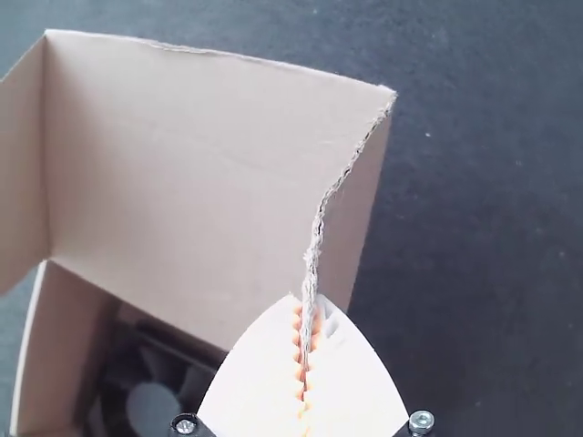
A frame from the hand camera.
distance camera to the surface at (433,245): 28.6 cm
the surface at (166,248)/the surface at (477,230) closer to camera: The surface at (166,248)
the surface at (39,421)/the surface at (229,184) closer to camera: The surface at (229,184)
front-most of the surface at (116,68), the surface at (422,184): The surface at (116,68)
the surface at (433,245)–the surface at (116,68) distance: 19.9 cm
